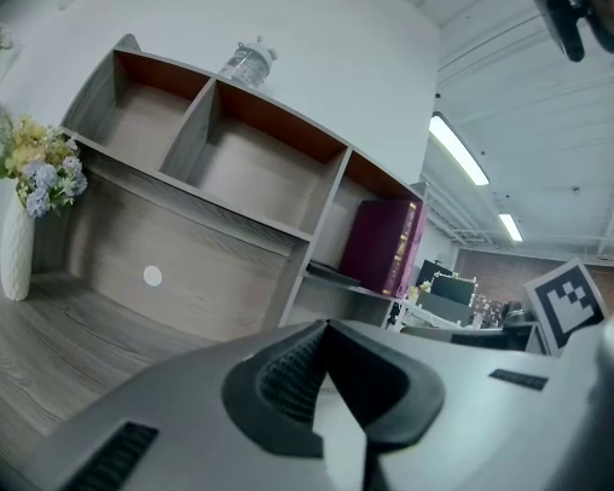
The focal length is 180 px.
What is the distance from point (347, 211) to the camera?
49.4 centimetres

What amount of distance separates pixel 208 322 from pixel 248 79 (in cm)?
56.7

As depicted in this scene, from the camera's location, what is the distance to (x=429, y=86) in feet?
1.837

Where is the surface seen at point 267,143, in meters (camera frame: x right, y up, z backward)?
(-0.102, 0.253, -0.413)

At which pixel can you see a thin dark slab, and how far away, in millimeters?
(334,276), 343 millimeters

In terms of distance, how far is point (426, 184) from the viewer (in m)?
0.422

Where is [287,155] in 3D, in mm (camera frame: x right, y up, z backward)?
(-53, 228, -430)

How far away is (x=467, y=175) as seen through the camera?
1995mm

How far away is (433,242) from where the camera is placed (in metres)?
3.816

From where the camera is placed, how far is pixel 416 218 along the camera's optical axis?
379mm

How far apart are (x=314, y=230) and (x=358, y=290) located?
0.161 metres

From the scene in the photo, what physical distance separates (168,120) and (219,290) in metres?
0.436

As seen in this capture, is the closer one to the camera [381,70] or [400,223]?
[400,223]

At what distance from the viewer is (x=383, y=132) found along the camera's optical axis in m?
0.504

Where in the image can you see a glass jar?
(248, 63)

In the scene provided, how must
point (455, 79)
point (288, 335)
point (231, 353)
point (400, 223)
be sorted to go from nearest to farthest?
point (231, 353), point (288, 335), point (400, 223), point (455, 79)

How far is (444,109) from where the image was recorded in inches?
50.70

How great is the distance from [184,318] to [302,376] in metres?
0.450
